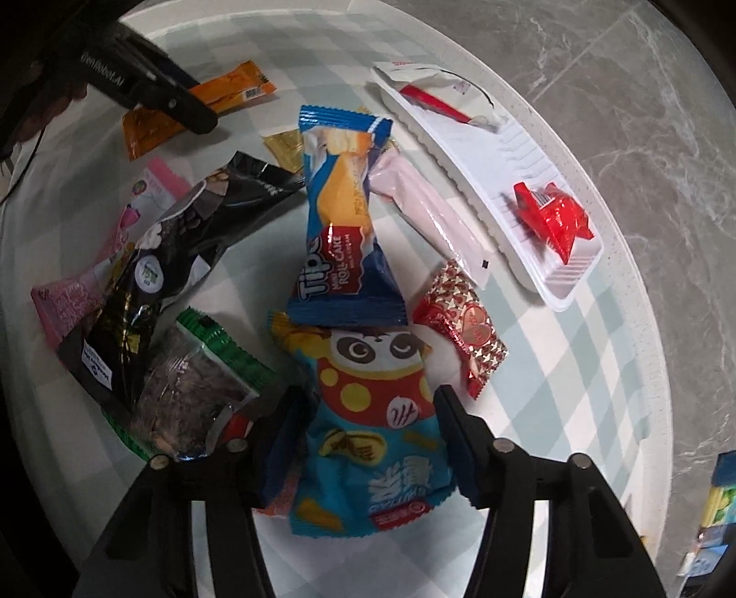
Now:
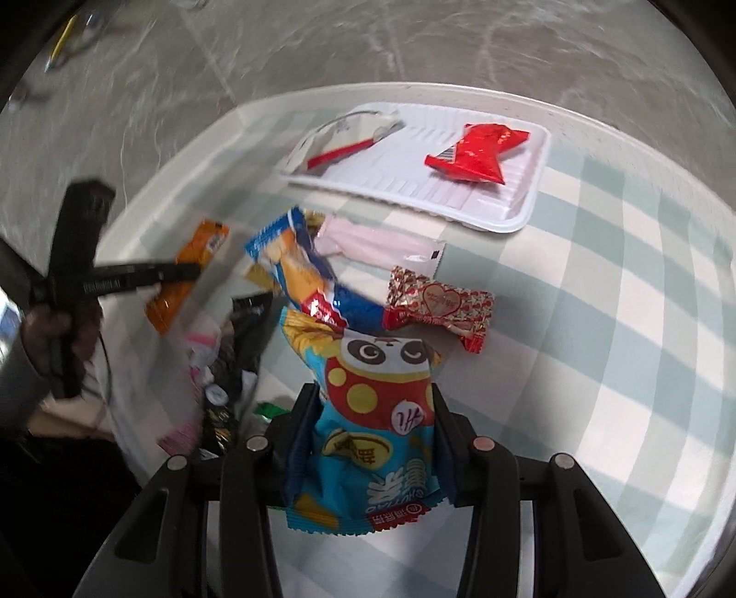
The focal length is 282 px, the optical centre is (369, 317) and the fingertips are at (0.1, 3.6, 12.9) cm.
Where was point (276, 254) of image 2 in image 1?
[339, 146]
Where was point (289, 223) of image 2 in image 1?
[369, 127]
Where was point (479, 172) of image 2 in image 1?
[555, 237]
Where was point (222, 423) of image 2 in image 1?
[136, 321]
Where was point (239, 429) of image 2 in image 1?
[152, 337]
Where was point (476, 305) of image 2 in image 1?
[493, 352]
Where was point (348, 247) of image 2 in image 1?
[411, 199]
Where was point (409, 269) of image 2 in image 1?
[464, 273]
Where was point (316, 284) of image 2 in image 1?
[362, 220]
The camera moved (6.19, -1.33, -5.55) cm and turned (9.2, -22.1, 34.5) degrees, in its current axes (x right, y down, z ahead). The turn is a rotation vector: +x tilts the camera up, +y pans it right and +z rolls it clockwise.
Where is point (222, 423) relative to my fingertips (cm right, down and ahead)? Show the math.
In image 1: (136, 321)
Lens distortion: noticeable, but triangulation still works here
Without the rotation = (136, 321) rotated by (-9.2, 22.1, -34.5) degrees = (316, 444)
Shift in x = 316 - 222 = 94 px
Pixels from centre = 316 - 369 = -53 px
Depth = (focal length · move right - pixels from centre · move ahead) / shift = (282 · 6.19 - (-53) · (-5.55)) / 94 = (1745.58 - 294.15) / 94 = 1451.43 / 94 = 15.4 cm
Right of the camera ≈ -9.4 cm
Down from the camera ≈ 6.9 cm
From the fingertips = (right, down, depth) - fingertips = (-9.4, 6.9, 15.4) - (0.1, 3.6, 12.9) = (-9.5, 3.3, 2.5) cm
Between the fingers? no
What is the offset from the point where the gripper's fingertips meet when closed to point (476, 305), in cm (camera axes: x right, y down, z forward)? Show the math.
In image 1: (493, 352)
Lens distortion: small
Without the rotation = (493, 352) rotated by (-9.2, 22.1, -34.5) degrees = (668, 273)
Shift in x = 668 - 476 = 192 px
Pixels from centre = 668 - 369 = 299 px
Depth = (focal length · move right - pixels from centre · move ahead) / shift = (282 · 6.19 - 299 · (-5.55)) / 192 = (1745.58 - (-1659.45)) / 192 = 3405.03 / 192 = 17.7 cm
Right of the camera ≈ 7.1 cm
Down from the camera ≈ -0.8 cm
From the fingertips = (right, down, depth) - fingertips = (7.1, -0.8, 17.7) - (0.1, 3.6, 12.9) = (7.0, -4.4, 4.8) cm
Between the fingers? no
